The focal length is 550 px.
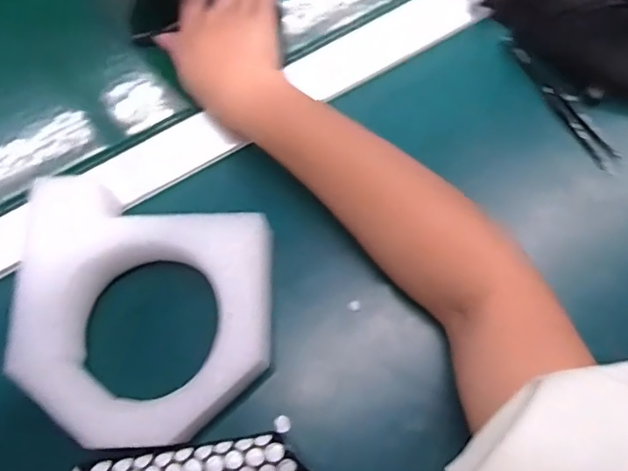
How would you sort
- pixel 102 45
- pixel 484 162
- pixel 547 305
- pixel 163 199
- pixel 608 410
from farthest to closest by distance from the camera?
pixel 102 45 → pixel 484 162 → pixel 163 199 → pixel 547 305 → pixel 608 410

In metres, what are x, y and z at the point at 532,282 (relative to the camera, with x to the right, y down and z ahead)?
(0.120, 0.026, 0.287)

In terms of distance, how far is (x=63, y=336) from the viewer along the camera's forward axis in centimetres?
35.5

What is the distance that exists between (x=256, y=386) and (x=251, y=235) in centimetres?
9.9

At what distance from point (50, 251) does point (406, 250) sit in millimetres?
218

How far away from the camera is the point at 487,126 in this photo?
1.478 ft

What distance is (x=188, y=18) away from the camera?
430 millimetres

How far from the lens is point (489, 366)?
0.949 feet

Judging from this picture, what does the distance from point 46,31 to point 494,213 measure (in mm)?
673

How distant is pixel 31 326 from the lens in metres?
0.34

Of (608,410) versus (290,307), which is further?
(290,307)

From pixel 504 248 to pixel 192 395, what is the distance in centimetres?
19.9

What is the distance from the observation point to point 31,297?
13.83 inches

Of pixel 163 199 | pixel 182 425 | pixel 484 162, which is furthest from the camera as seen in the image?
pixel 484 162

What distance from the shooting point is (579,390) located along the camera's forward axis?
0.21 m

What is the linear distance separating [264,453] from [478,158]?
11.45 inches

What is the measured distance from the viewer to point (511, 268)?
0.29 m

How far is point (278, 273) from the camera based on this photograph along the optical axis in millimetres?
387

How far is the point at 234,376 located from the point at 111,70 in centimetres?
66.6

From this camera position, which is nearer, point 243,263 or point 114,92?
point 243,263

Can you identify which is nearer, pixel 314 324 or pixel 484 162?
pixel 314 324

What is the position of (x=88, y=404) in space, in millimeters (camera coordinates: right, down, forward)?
(-131, 100, 337)

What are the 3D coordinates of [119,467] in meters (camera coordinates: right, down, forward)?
(-0.111, 0.136, 0.326)
